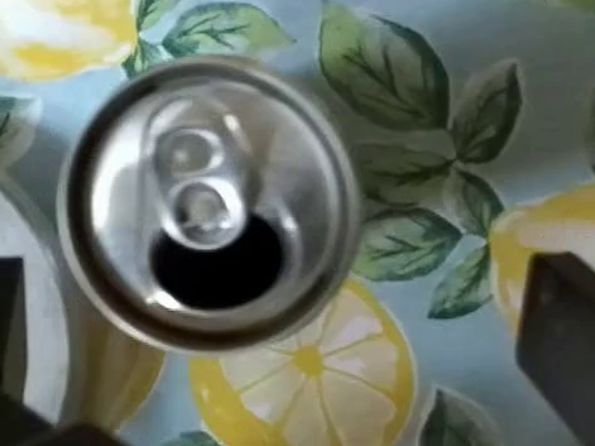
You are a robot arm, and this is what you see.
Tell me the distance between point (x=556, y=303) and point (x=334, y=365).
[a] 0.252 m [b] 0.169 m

b

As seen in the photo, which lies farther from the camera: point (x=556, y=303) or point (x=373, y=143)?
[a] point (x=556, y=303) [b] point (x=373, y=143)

b

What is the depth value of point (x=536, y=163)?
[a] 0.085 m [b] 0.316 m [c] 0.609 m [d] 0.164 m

b

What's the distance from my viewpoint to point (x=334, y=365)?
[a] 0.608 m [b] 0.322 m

b

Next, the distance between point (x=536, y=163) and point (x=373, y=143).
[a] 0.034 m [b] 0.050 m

b

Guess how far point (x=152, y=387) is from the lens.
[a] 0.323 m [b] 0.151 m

a

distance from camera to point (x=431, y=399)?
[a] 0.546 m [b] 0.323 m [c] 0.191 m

b

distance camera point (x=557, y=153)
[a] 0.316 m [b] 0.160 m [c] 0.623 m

a

